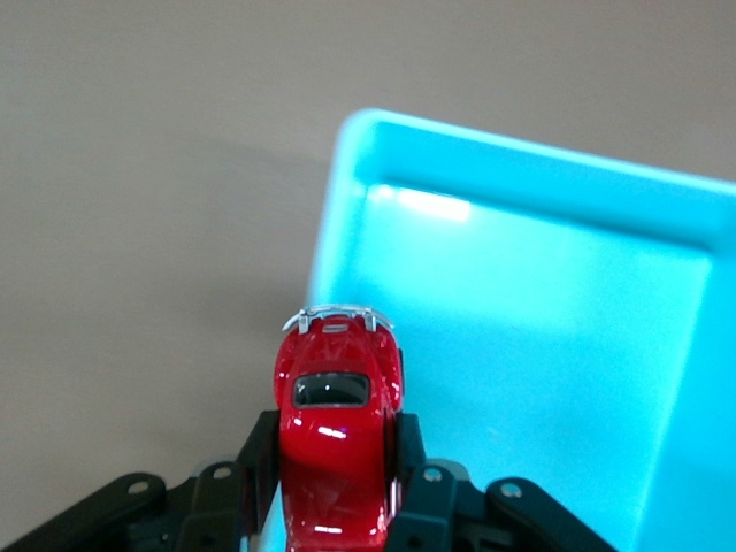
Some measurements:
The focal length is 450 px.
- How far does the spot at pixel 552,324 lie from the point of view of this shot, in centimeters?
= 28.5
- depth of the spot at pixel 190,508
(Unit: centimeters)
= 10.8
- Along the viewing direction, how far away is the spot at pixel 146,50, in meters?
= 0.279
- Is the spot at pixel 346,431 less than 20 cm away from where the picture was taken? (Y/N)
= Y
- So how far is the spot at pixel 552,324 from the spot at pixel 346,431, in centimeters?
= 19.9
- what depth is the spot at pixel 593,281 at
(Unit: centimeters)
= 28.2
